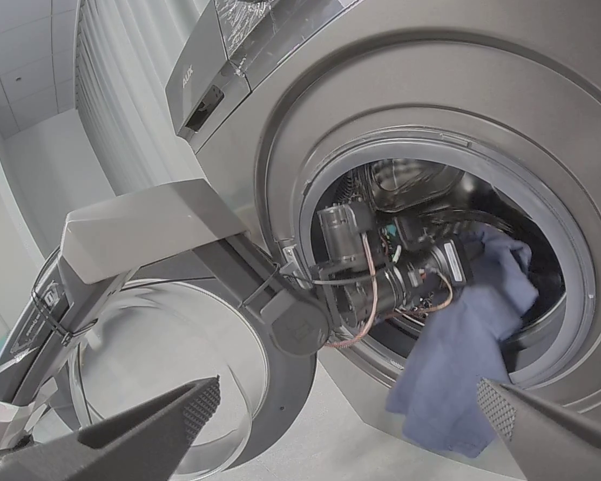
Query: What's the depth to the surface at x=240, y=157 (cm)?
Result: 34.3 cm
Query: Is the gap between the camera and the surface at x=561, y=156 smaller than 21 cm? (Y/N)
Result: Y
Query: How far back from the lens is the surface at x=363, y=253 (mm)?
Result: 245 mm
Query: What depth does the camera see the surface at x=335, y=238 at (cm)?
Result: 25.2 cm
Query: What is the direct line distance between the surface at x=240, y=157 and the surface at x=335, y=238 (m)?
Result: 0.173 m
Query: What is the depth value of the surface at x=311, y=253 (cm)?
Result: 35.6 cm
